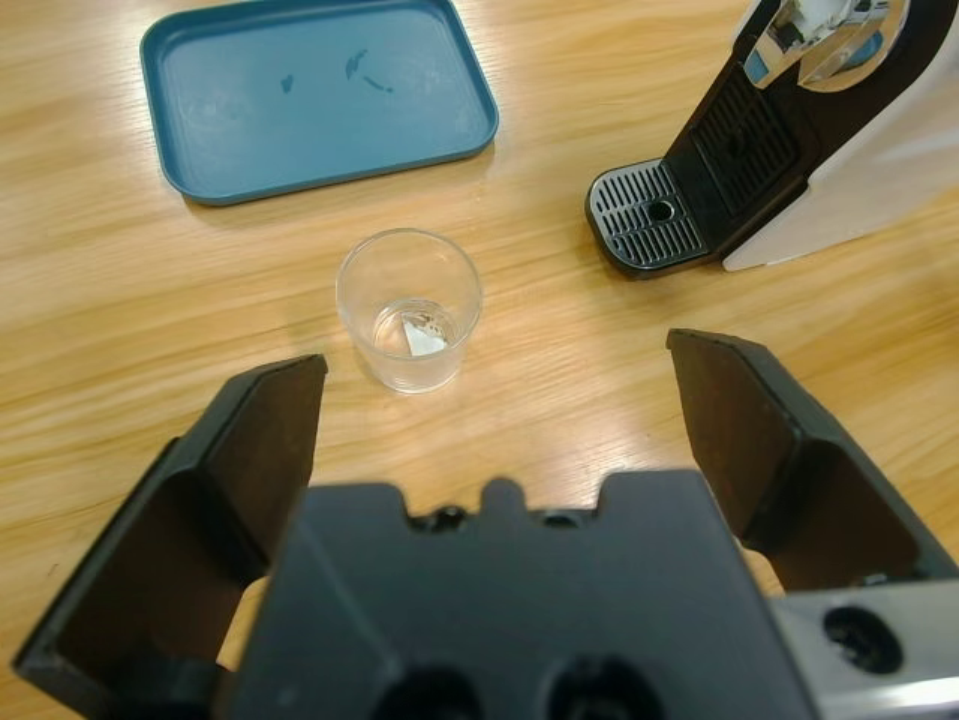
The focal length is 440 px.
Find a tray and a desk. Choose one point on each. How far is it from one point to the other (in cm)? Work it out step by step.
Tray: at (316, 90), depth ~ 33.4 cm
Desk: at (135, 299), depth ~ 28.1 cm
Gap in the image plane ~ 19.3 cm
Depth gap = 33.4 - 28.1 = 5.3 cm
Distance = sqrt(gap in the image plane**2 + depth gap**2) = sqrt(19.3**2 + 5.3**2) = 20.0 cm
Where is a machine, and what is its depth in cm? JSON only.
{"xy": [809, 134], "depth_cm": 22.8}
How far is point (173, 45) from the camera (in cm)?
32.5
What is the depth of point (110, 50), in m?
0.32
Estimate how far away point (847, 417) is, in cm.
33.5
